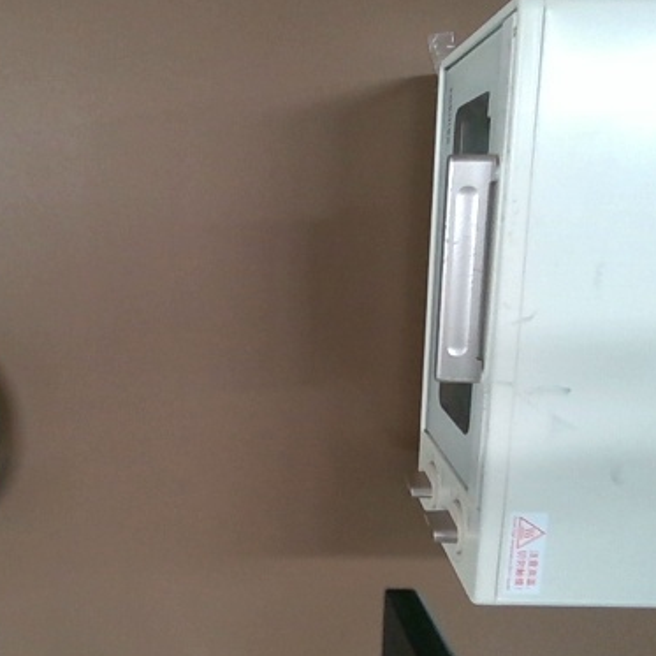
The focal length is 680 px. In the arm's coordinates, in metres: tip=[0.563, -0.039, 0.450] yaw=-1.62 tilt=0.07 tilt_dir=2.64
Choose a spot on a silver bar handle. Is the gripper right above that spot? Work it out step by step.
Silver bar handle: pixel (470, 178)
Going straight down, the gripper lands at: (245, 319)
Gap right in the image ≈ 0.135 m
Gap up in the image ≈ 0.106 m
Image right, in the arm's axes = (cos(yaw), sin(yaw)) = (cos(-1.62), sin(-1.62)) = (-0.049, -0.999)
Image up, in the arm's axes = (-sin(yaw), cos(yaw)) = (0.999, -0.049)
Move = gap right × image right + gap up × image up = 0.135 × (-0.049, -0.999) + 0.106 × (0.999, -0.049) = (0.099, -0.140) m
Goal = tip + move = (0.563, -0.039) + (0.099, -0.140) = (0.662, -0.179) m
Length of the move = √(0.099² + (-0.140)²) = 0.171 m
Lined up (within 0.02 m)? 0.171 ≥ 0.02, so no
